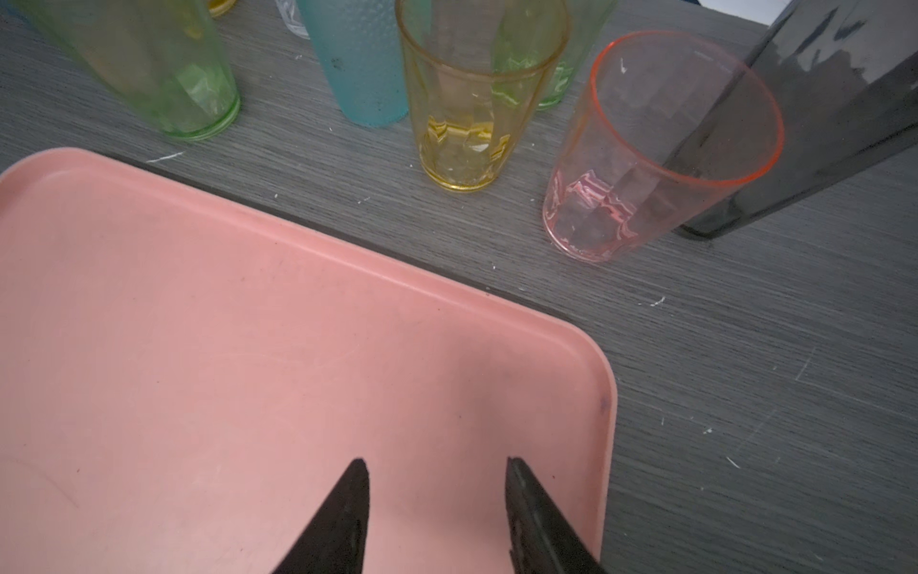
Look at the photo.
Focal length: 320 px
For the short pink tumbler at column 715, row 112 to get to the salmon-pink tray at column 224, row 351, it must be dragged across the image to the left.
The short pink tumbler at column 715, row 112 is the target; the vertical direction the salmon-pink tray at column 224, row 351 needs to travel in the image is up.
